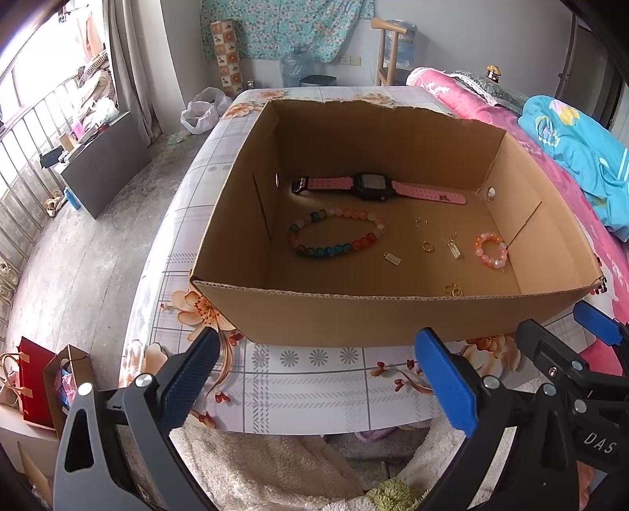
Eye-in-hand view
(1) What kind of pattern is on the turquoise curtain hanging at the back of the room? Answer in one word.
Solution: Floral
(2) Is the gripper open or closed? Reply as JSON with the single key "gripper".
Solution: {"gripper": "open"}
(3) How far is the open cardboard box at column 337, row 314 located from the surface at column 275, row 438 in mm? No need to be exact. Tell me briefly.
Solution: Looks like 168 mm.
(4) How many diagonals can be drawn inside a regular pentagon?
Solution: A regular pentagon has five diagonals.
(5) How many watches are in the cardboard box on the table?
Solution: Just one
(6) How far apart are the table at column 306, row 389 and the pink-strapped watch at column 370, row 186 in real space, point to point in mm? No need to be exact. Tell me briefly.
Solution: Just about 225 mm.
